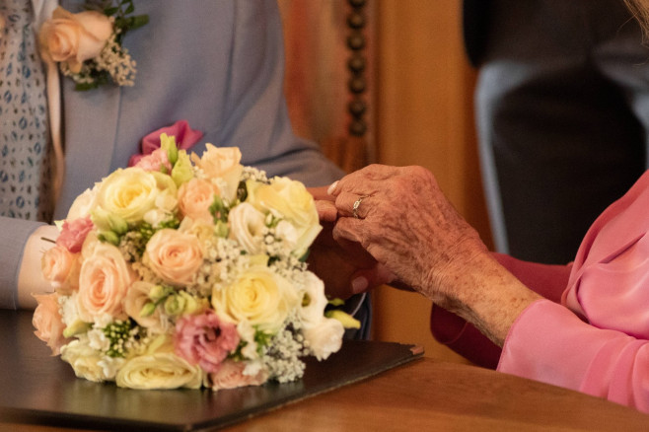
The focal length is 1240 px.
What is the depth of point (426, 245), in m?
1.441
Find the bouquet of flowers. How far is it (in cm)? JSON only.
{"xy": [187, 276], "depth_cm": 105.2}
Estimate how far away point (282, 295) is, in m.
1.060
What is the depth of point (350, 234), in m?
1.446
